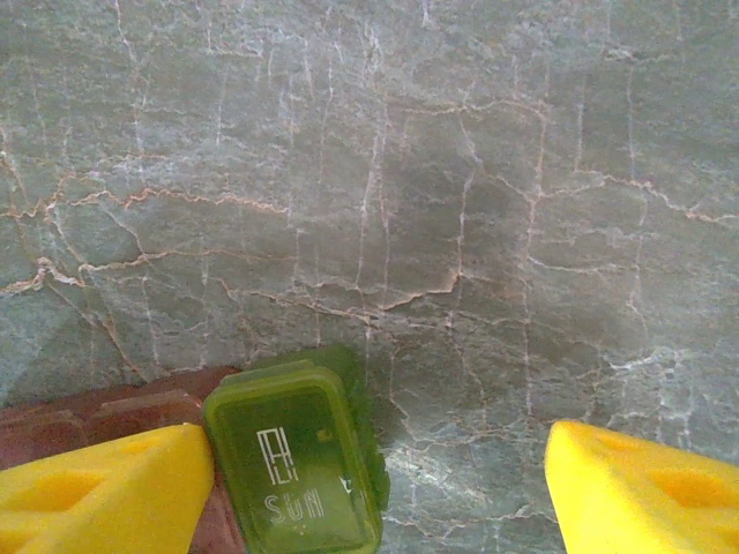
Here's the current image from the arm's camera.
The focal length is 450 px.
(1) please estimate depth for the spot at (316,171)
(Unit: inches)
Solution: roughly 4.0 in
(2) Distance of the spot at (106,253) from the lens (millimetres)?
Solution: roughly 114 mm
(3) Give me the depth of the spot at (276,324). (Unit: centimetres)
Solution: roughly 10.9 cm
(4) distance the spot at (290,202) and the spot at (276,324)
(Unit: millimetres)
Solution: roughly 30 mm
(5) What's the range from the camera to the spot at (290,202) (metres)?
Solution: roughly 0.104 m
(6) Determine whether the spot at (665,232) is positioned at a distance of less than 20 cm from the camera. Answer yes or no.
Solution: yes
